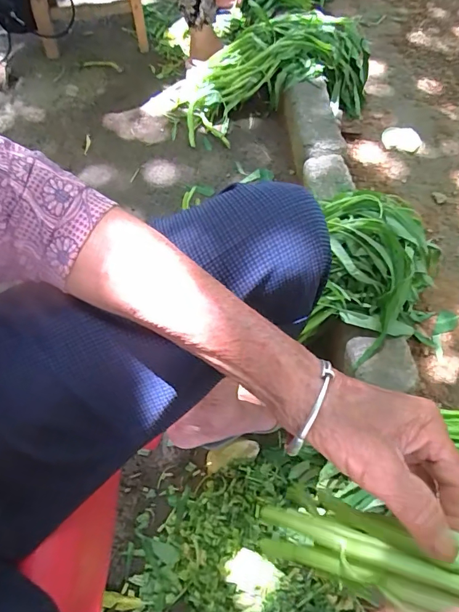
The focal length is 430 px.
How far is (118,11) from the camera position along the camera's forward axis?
4.057ft

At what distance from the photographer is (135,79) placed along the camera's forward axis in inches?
47.89

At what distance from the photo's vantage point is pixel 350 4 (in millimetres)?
1421

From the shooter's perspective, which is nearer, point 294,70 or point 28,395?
point 28,395

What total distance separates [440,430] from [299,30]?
3.446ft

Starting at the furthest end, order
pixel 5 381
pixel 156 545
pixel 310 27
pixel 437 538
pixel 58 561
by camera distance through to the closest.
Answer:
pixel 310 27 → pixel 156 545 → pixel 58 561 → pixel 5 381 → pixel 437 538

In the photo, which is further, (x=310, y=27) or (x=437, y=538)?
(x=310, y=27)

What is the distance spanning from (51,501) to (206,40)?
1.12 m

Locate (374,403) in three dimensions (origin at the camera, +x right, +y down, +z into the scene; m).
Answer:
(0.082, 0.054, 0.246)

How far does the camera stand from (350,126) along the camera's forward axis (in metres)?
1.08

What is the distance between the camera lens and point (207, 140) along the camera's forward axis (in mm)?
1087

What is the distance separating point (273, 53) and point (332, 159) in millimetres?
380

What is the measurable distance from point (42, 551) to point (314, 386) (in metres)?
0.29

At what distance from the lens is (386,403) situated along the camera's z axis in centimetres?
24.7

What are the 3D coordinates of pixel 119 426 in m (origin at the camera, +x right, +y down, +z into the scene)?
(-0.085, 0.094, 0.351)

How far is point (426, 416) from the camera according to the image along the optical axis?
244 millimetres

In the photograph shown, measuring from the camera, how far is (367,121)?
1.09 meters

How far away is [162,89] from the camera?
3.914 ft

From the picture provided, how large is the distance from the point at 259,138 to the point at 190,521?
855mm

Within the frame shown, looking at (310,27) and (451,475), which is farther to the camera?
(310,27)

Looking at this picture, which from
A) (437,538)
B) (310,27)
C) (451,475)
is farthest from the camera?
(310,27)

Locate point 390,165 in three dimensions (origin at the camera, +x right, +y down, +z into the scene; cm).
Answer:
(38.7, -33.8, 100.8)

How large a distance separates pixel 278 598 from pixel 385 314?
412 mm
